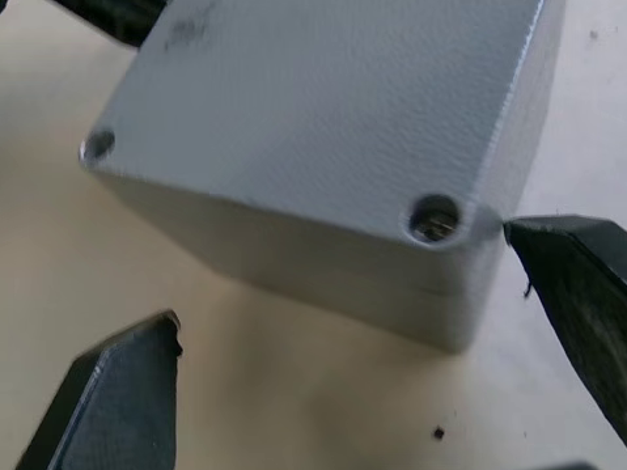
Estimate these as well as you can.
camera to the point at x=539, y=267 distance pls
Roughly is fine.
9 cm
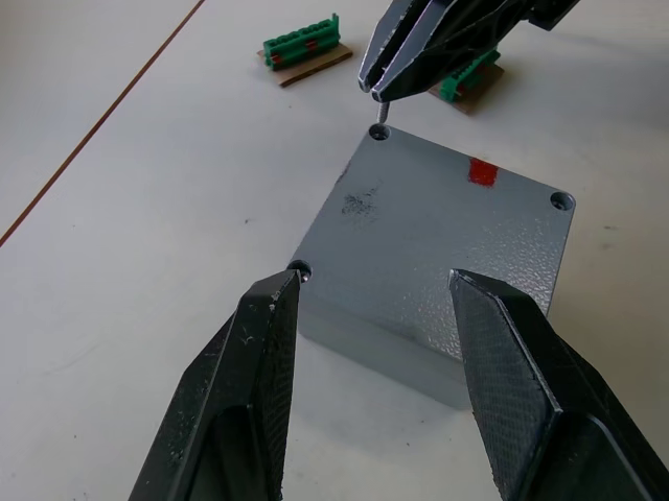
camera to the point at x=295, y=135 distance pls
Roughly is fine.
22 cm
